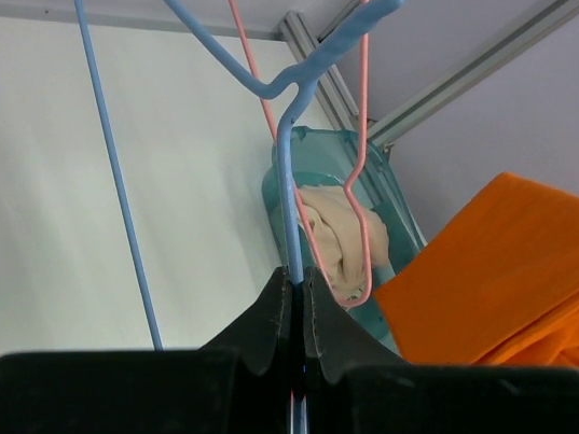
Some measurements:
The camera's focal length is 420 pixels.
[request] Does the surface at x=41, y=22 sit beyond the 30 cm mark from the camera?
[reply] Yes
